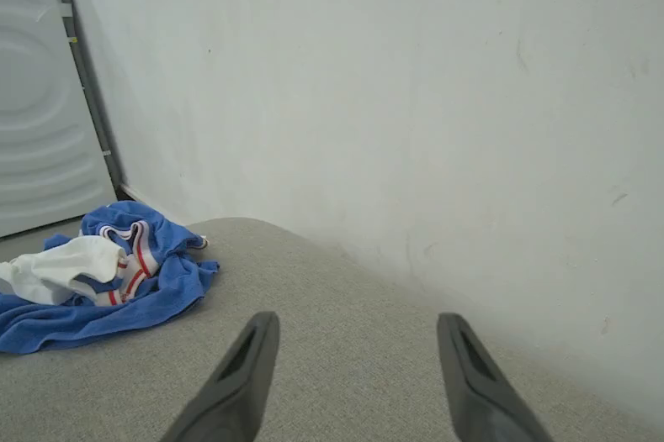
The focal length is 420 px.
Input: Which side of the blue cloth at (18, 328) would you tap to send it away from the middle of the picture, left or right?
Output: right
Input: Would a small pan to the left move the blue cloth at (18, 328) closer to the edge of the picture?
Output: no
